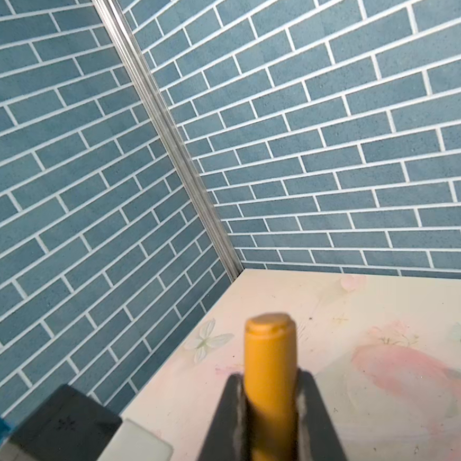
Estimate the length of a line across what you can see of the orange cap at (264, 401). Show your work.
True span: about 1.2 cm
Edges: (246, 401), (296, 401)
Span in the image = 296 - 246 = 50 px
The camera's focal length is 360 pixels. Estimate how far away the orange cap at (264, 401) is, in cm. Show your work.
Depth = focal length * true span / span in the image = 360 * 1.2 / 50 = 8.6 cm
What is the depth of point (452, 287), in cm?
59.3
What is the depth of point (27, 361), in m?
0.598
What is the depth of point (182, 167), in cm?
86.5
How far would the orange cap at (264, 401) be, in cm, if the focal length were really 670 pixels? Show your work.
Depth = focal length * true span / span in the image = 670 * 1.2 / 50 = 16.1 cm
